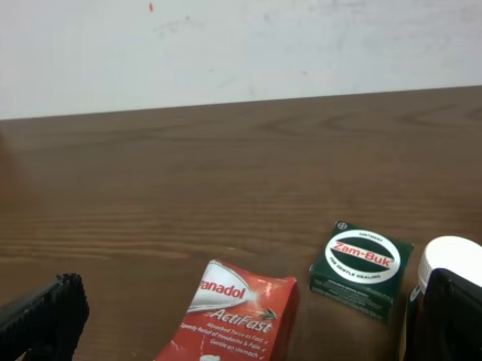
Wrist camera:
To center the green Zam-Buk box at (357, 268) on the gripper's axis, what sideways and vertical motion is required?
right: 3.3 inches, then down: 4.6 inches
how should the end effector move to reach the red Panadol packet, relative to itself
left: 0.2 inches, then down: 4.7 inches, then forward: 3.6 inches
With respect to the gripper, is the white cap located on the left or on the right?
right
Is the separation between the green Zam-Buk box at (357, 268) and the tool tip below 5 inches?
no
